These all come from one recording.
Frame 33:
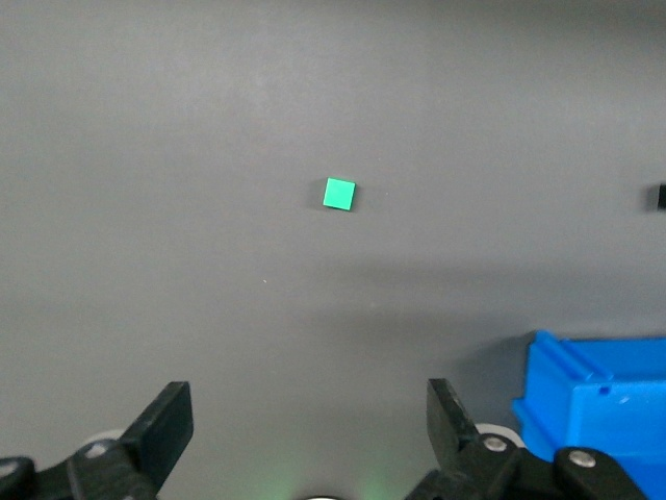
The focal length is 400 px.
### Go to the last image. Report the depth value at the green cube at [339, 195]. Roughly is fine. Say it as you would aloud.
fifty-two centimetres

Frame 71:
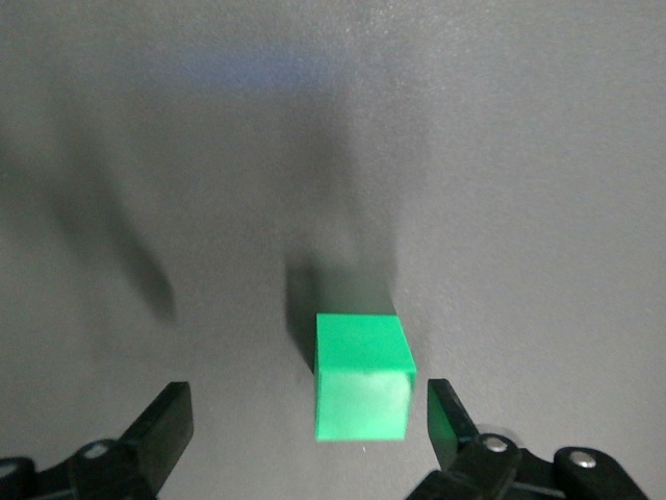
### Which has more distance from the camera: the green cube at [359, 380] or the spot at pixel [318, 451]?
the spot at pixel [318, 451]

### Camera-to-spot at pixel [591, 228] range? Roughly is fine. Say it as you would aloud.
sixteen centimetres

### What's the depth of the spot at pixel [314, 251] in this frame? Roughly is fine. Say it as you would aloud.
fifteen centimetres

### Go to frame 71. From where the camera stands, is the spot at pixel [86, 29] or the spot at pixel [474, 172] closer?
the spot at pixel [86, 29]

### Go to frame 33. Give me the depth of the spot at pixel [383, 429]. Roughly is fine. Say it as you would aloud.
sixty-four centimetres

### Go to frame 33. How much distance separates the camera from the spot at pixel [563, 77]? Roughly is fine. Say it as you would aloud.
fifty-one centimetres

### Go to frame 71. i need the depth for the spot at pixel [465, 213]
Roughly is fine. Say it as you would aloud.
fifteen centimetres

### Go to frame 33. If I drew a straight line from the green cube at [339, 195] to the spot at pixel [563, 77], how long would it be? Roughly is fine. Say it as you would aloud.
thirty-three centimetres

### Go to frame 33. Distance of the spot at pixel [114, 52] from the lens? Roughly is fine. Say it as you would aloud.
fifty-one centimetres

